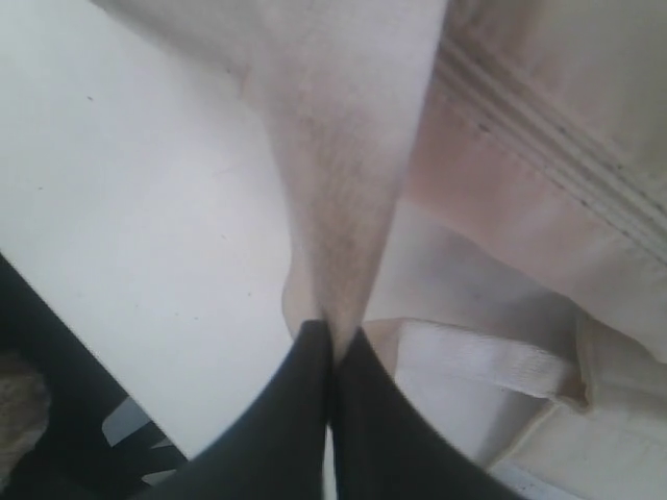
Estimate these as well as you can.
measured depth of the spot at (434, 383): 19 centimetres
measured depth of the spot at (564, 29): 15 centimetres
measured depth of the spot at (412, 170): 17 centimetres
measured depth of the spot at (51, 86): 17 centimetres
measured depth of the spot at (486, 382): 19 centimetres
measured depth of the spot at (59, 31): 17 centimetres
